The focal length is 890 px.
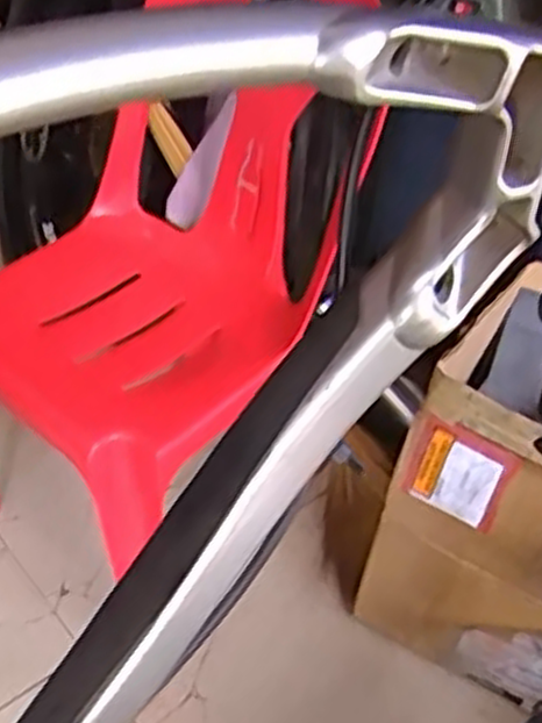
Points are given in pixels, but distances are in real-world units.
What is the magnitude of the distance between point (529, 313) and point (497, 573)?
1.174 ft

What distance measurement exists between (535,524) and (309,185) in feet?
1.72

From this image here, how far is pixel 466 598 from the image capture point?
42.19 inches

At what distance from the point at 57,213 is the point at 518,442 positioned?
1.11 m

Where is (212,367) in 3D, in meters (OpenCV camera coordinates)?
(-0.072, 0.008, 1.085)

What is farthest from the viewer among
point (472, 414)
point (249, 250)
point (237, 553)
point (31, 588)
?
point (31, 588)

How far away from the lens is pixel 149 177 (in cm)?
123.6

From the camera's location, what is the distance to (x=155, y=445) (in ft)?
3.22

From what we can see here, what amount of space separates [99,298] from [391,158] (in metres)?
0.47

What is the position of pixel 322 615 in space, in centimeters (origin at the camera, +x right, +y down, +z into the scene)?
(7.2, 35.3, 123.1)

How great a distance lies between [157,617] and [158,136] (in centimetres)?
106.4

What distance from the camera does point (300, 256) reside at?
1.22 meters

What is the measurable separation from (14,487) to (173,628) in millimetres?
1175

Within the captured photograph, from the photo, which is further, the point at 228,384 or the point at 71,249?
the point at 71,249

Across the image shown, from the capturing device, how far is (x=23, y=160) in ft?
5.75

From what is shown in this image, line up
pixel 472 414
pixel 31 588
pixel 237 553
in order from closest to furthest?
pixel 237 553
pixel 472 414
pixel 31 588

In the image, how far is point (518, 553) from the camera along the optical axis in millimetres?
996

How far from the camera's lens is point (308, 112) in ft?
3.79

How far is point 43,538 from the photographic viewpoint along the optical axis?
4.385ft

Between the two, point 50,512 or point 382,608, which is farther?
point 50,512

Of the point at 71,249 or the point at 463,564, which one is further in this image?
the point at 71,249

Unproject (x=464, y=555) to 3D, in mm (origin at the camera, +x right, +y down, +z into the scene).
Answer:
(225, 226, 1039)

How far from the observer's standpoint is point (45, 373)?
102.3cm
